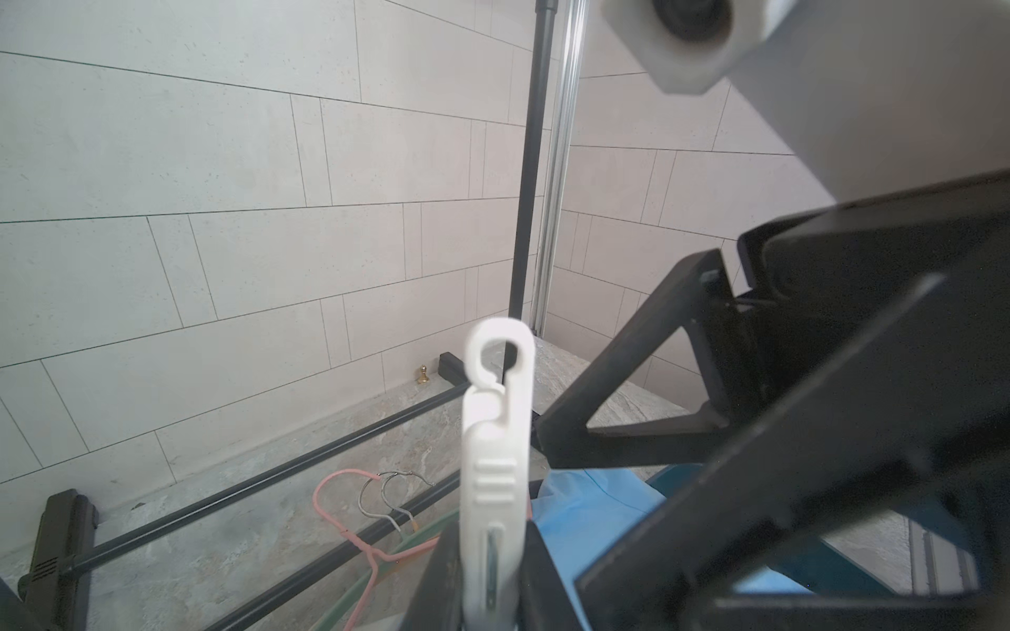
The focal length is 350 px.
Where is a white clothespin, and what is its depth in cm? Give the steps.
Position in the image: (503, 502)
Endpoints: (460, 473), (527, 476)
Size in pixels = √((527 - 460)² + (476 - 473)²) = 67 px
Actual size ≈ 1.3 cm
Depth = focal length × actual size / size in pixels = 350 × 1.3 / 67 = 6.8 cm
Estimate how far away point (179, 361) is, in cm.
45.6
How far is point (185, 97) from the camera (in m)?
0.382
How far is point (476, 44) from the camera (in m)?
0.589
